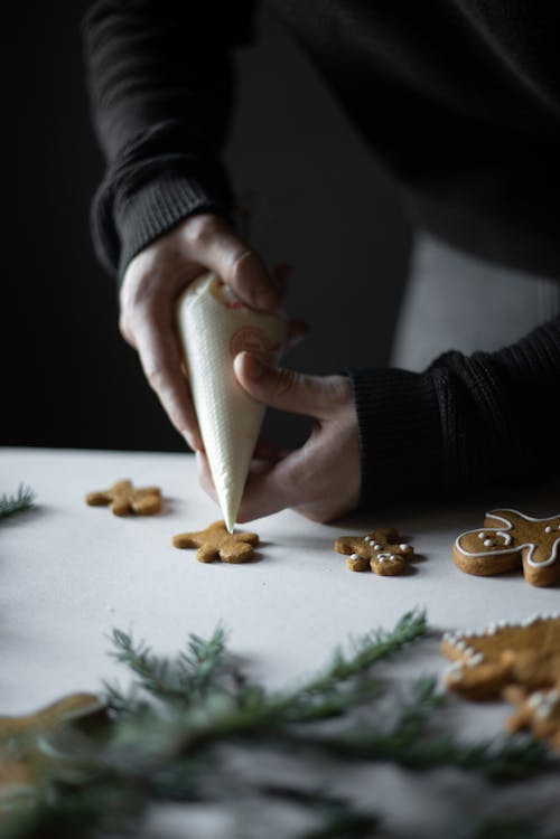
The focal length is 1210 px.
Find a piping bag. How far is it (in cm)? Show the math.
Location: (220, 383)
Edges: (213, 273), (231, 530)
Apparent size = sqrt((231 - 213)^2 + (530 - 273)^2) = 258 px
True size: about 19.7 cm
Depth = focal length * true size / apparent size = 1210 * 19.7 / 258 = 92.4 cm
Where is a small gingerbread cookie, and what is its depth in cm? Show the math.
Location: (218, 544)
Edges: (173, 539), (254, 547)
Apparent size = sqrt((254 - 173)^2 + (547 - 539)^2) = 81 px
True size: about 5.9 cm
Depth = focal length * true size / apparent size = 1210 * 5.9 / 81 = 88.1 cm
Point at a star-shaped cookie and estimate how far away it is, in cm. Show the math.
Location: (127, 499)
Edges: (85, 497), (160, 501)
Apparent size = sqrt((160 - 85)^2 + (501 - 497)^2) = 75 px
True size: about 5.9 cm
Depth = focal length * true size / apparent size = 1210 * 5.9 / 75 = 95.2 cm
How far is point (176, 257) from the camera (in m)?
0.989
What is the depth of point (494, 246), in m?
1.218
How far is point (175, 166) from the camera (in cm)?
103.2
